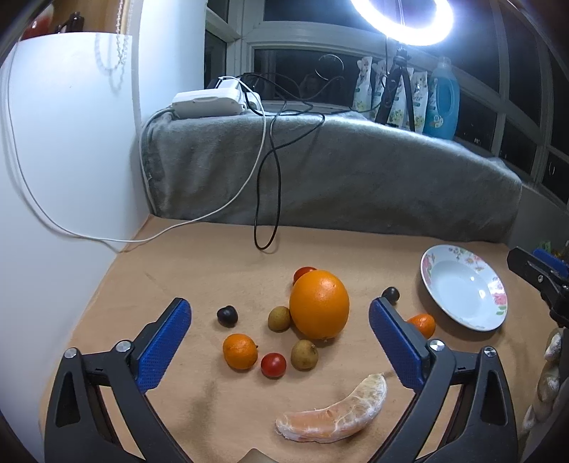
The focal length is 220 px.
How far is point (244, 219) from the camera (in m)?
0.39
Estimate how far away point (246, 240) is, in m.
0.35
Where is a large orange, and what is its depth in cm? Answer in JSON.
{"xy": [319, 304], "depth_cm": 19.7}
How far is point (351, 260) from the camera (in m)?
0.32
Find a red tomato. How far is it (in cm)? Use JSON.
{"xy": [273, 364], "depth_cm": 17.8}
